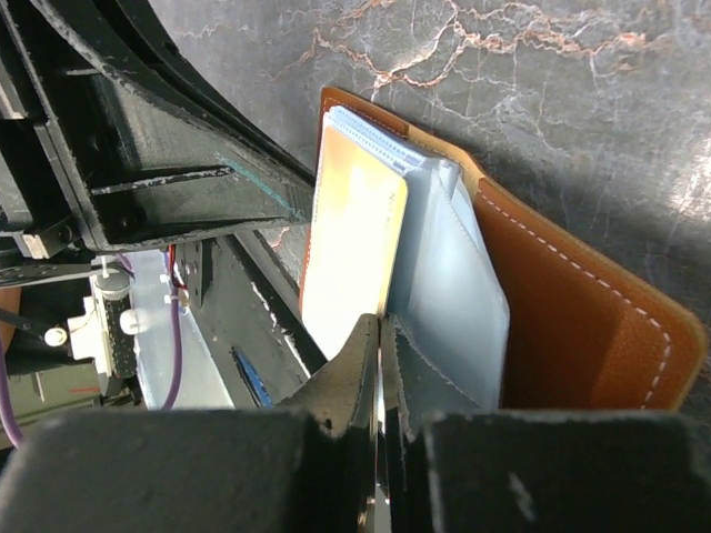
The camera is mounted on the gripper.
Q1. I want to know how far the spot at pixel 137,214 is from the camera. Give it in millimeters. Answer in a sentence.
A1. In camera coordinates, the spot at pixel 137,214 has a depth of 191 millimeters.

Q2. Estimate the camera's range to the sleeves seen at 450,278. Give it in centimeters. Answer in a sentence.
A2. The sleeves seen at 450,278 lies at roughly 12.5 centimeters from the camera.

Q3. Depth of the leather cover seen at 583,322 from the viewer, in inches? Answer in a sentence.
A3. The z-distance from the camera to the leather cover seen at 583,322 is 3.9 inches.

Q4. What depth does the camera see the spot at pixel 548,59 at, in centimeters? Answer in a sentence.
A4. In camera coordinates, the spot at pixel 548,59 has a depth of 10.4 centimeters.

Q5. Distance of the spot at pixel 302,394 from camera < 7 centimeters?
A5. no

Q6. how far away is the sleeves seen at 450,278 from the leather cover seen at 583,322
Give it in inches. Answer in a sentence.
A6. Measured in 3D, the distance from the leather cover seen at 583,322 to the sleeves seen at 450,278 is 1.4 inches.

